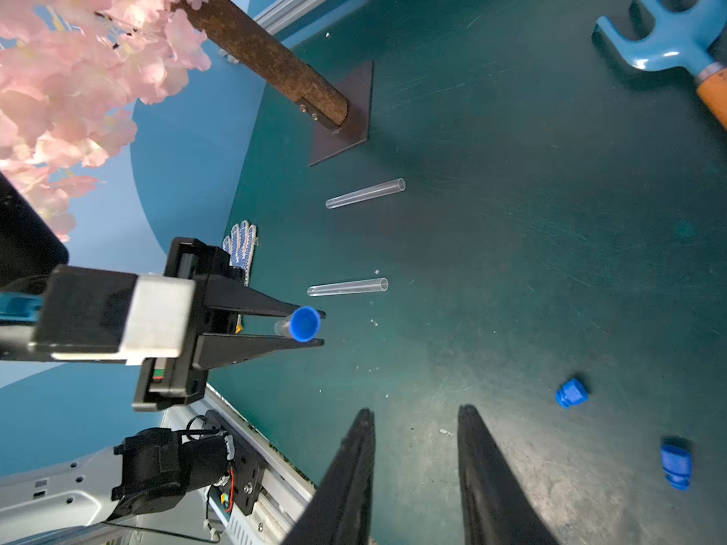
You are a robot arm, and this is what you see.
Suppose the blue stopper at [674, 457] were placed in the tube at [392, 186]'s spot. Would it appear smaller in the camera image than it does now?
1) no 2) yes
2
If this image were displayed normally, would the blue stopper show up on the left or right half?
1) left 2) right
2
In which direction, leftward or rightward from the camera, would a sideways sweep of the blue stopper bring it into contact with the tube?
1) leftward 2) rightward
1
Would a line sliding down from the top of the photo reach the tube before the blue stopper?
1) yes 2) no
1
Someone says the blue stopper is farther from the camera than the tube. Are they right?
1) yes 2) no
2
